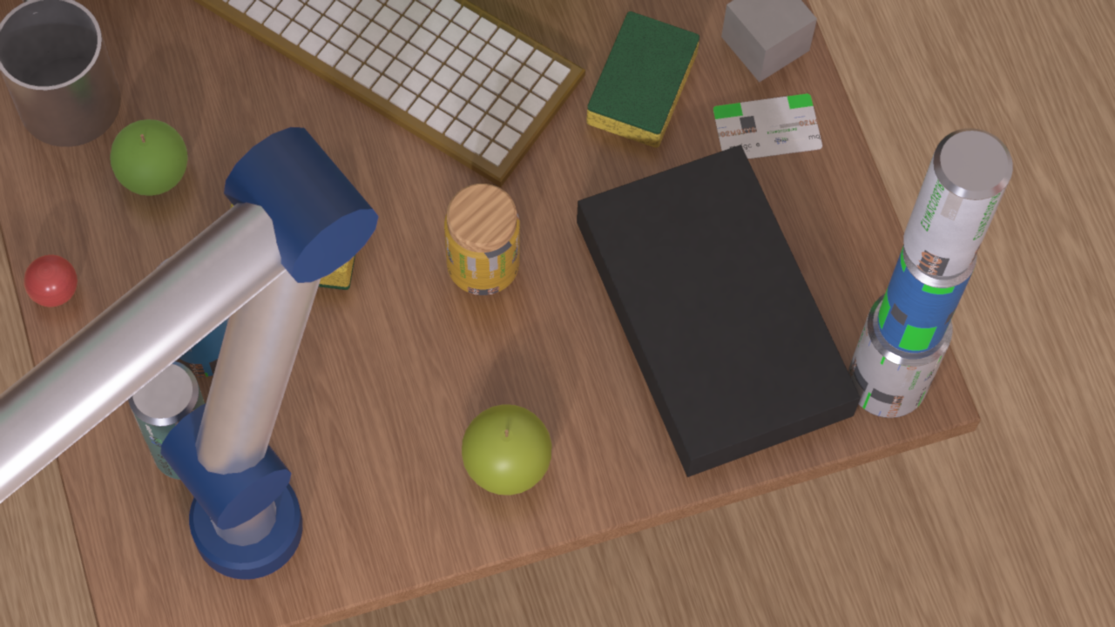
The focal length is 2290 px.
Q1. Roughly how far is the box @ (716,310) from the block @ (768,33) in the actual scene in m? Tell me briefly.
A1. It comes to 0.26 metres.

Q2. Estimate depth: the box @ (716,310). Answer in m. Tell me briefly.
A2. Approximately 1.85 metres.

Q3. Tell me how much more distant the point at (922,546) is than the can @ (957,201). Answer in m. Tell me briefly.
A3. 1.25 metres more distance.

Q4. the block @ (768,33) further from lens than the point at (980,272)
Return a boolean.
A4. false

